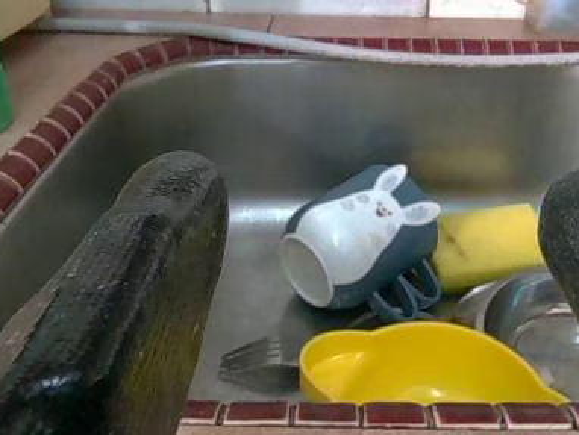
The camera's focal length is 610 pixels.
Query: Measured against the yellow sponge, does the cup sit left or right in the frame?
Result: Left.
Query: For moving the yellow sponge to the yellow dish at (425, 364), state the direction in the image: up or down.
Result: Down.
Query: Check this for me: is the cup wider than 4.6 cm?
Result: Yes.
Query: In the camera's frame, what displacement brings the yellow dish at (425, 364) to where the cup at (358, 244) is? Give left/right, up/down and forward/back.
Result: 3.5 cm left / 5.5 cm up / 6.9 cm forward.
